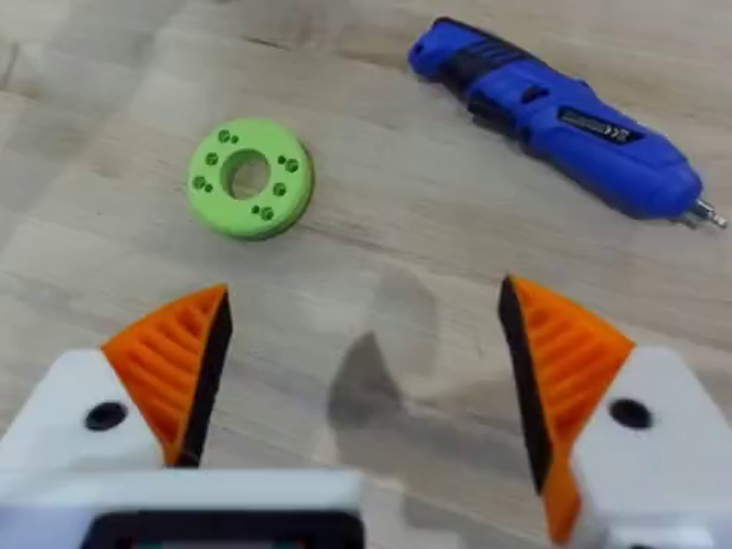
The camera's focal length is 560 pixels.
Operator: What's the biggest dimension of the screwdriver at pixel (558, 118)?
Robot: 0.237 m.
